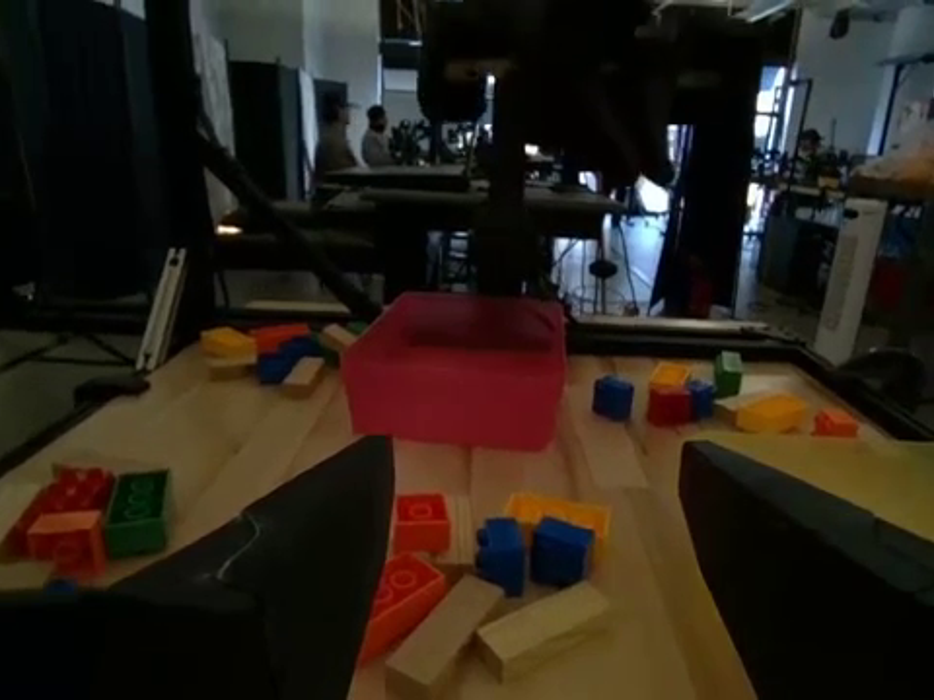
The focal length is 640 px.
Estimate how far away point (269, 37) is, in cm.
475.9
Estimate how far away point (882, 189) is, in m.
2.901
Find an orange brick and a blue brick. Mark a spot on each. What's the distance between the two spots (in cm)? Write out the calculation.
Orange brick: at (421, 525), depth ≈ 35.5 cm
Blue brick: at (502, 551), depth ≈ 34.5 cm
Gap in the image plane ≈ 4.7 cm
Depth gap = 35.5 − 34.5 = 1.0 cm
Straight-line distance = √(gap in the image plane² + depth gap²) = √(4.7² + 1.0²) = 4.8 cm
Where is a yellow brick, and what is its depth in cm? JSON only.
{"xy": [775, 415], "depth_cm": 56.7}
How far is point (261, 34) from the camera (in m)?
4.750
